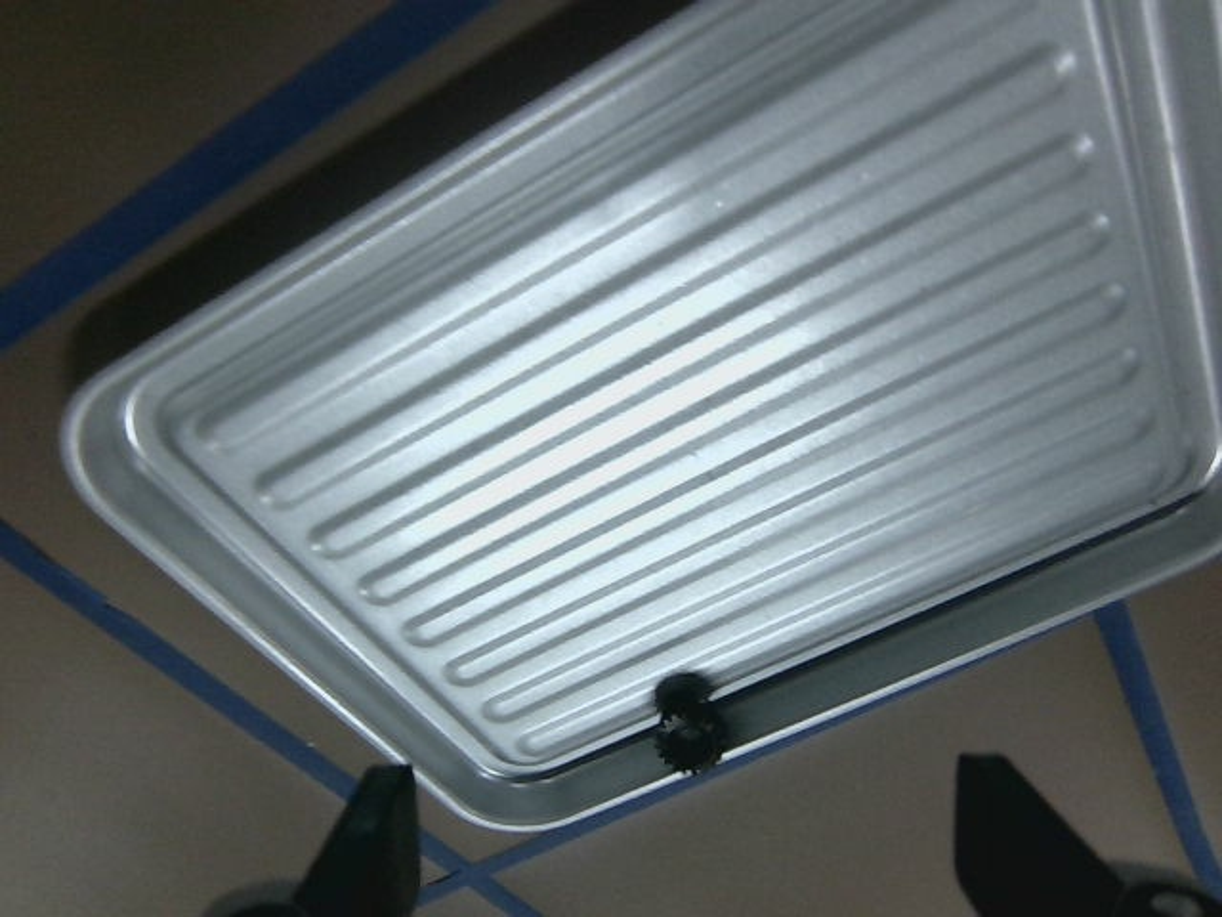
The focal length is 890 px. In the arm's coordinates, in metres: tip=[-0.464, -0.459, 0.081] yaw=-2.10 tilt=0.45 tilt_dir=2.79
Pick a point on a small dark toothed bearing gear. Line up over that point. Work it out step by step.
Small dark toothed bearing gear: at (690, 736)
Where the gripper would land: (630, 504)
Gap right in the image: about 0.017 m
Gap up in the image: about -0.078 m
Image right, in the arm's axes = (cos(yaw), sin(yaw)) = (cos(-2.10), sin(-2.10)) = (-0.505, -0.863)
Image up, in the arm's axes = (-sin(yaw), cos(yaw)) = (0.863, -0.505)
Move = gap right * image right + gap up * image up = 0.017 * (-0.505, -0.863) + (-0.078) * (0.863, -0.505) = (-0.076, 0.025) m
New position = tip + move = (-0.464, -0.459) + (-0.076, 0.025) = (-0.540, -0.434) m
Distance to move = sqrt((-0.076)^2 + 0.025^2) = 0.080 m
Lined up before the move (within 0.02 m)? 0.080 >= 0.02, so no
